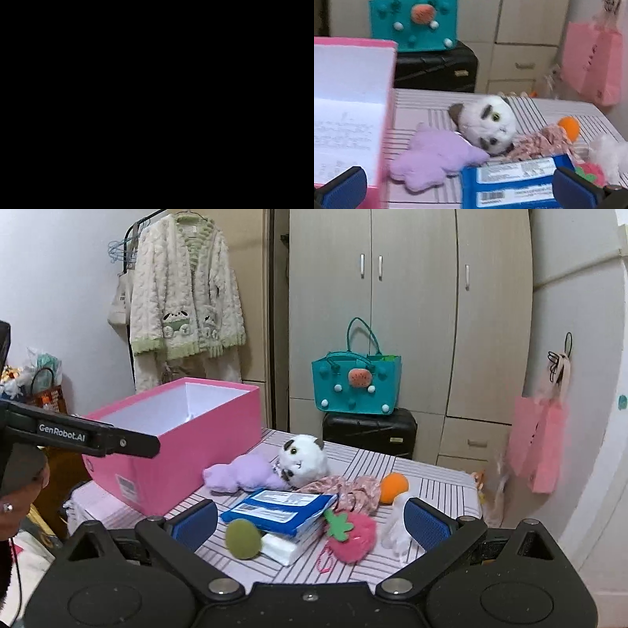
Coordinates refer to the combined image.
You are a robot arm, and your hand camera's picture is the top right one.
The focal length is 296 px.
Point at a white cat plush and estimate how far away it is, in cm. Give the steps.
Location: (487, 124)
Opposite edges: (477, 99), (494, 156)
Span in the image = sqrt((494 - 477)^2 + (156 - 99)^2) = 59 px
Real span ≈ 7.7 cm
Distance = focal length * real span / span in the image = 296 * 7.7 / 59 = 38.6 cm
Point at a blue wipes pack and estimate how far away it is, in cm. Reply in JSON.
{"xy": [509, 187], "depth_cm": 30.4}
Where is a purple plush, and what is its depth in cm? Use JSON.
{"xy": [432, 159], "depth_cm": 32.6}
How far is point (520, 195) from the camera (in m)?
0.291
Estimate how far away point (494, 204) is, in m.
0.284
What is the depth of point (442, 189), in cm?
32.7
